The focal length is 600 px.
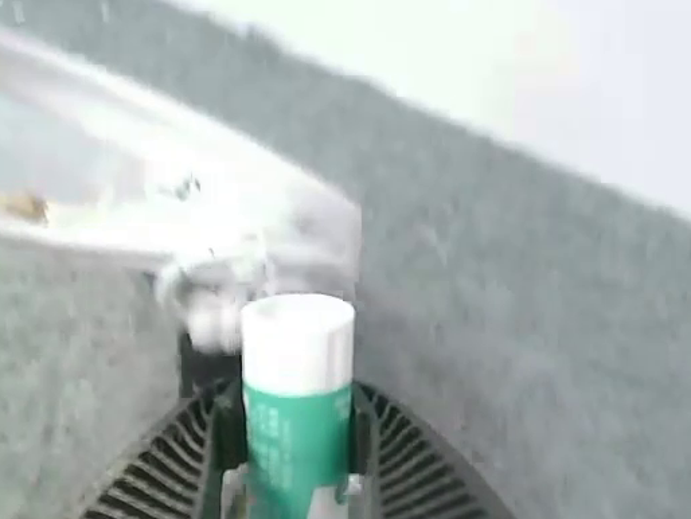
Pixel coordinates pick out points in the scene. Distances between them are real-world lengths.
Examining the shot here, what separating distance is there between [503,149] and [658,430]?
22.9cm

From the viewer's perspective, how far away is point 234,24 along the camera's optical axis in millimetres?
527

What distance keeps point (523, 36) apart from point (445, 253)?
0.151 metres

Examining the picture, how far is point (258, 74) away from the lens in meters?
0.482

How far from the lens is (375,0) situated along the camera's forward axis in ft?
1.450

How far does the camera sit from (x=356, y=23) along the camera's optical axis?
461 mm

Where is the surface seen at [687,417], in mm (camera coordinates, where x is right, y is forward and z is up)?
(161, 289, -74)

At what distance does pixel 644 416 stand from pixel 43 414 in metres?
0.276

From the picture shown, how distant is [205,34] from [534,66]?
0.276 metres

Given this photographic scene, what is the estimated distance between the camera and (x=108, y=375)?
0.280 m

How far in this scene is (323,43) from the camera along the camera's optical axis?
488mm

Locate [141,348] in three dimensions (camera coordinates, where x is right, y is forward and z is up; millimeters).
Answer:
(-99, 293, -44)

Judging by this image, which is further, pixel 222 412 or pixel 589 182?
pixel 589 182

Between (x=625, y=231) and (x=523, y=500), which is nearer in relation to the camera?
(x=523, y=500)

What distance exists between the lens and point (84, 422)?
263 millimetres

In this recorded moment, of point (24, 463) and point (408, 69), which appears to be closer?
point (24, 463)

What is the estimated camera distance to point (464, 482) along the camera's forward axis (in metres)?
0.094

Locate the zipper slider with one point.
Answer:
[207, 299]
